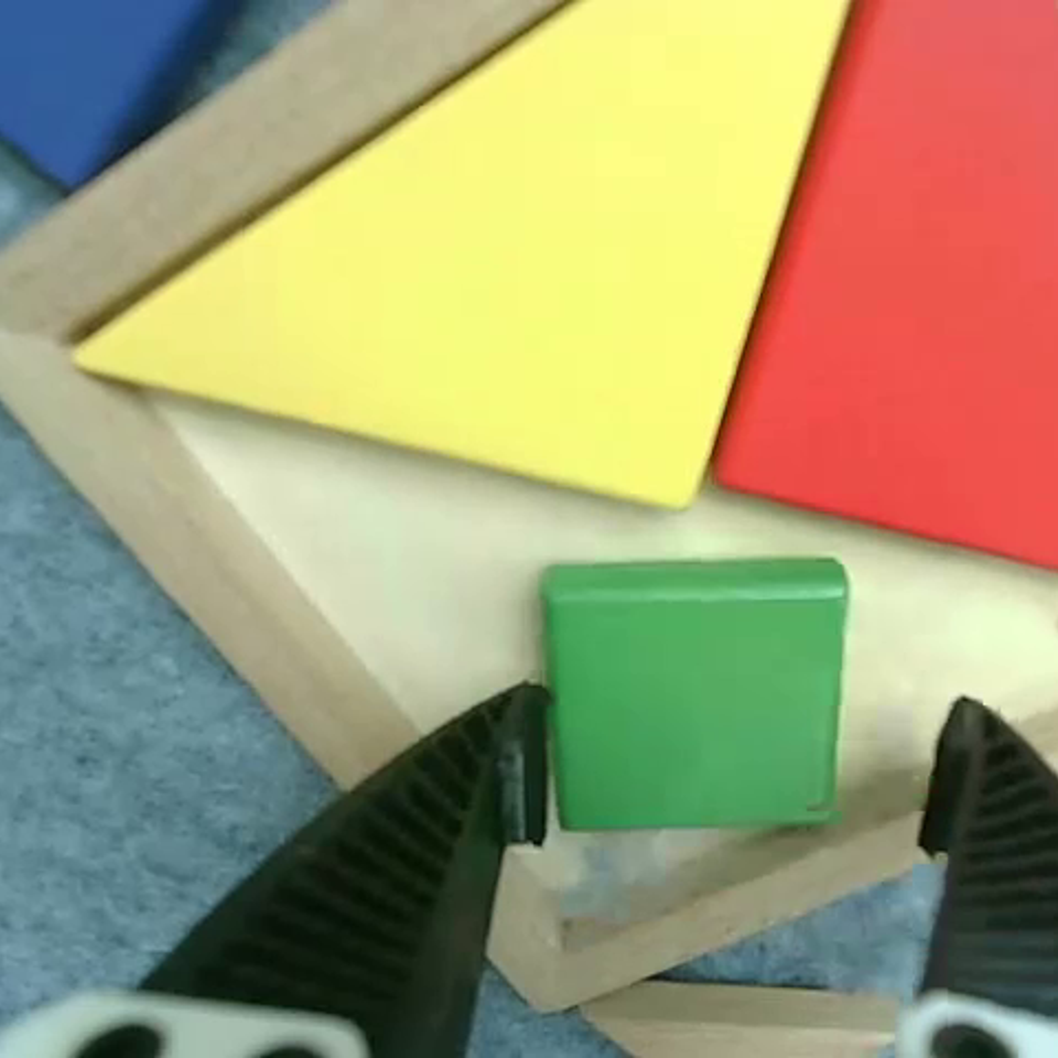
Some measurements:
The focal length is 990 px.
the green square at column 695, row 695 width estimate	34 millimetres
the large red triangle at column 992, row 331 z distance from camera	102 millimetres
